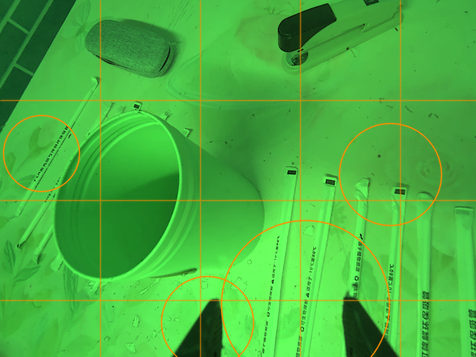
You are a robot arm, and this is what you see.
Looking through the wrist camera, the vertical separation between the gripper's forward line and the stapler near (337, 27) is 7 centimetres up.
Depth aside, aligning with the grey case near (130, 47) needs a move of 22 centimetres to the left and 4 centimetres up.
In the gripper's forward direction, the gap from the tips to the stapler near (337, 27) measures 28 centimetres.
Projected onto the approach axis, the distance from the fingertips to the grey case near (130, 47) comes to 36 centimetres.
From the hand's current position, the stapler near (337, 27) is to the right.
